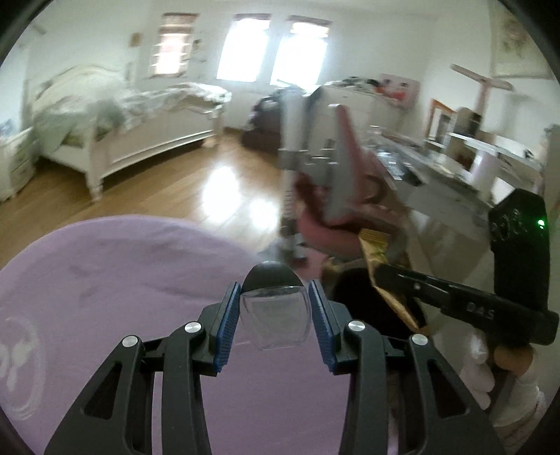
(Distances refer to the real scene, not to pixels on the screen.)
Q: Judging from the image, how far is the point at column 461, row 221 from the point at column 161, row 139? Reply in plain English.
A: 212.9 cm
Q: What distance separates the point at column 188, row 180 from the camera? Reply in plain English.
A: I'd estimate 167.3 cm.
Q: If I'm looking through this camera, how far away is the point at column 120, row 109? Reply in plain English.
A: 100.6 cm.
Q: Are the camera and the point at column 358, row 188 separated by more than 34 cm?
A: Yep.
Q: Looking at this photo, is the point at column 461, row 221 or the point at column 161, row 139 farther from where the picture was taken? Reply in plain English.
A: The more distant is the point at column 161, row 139.
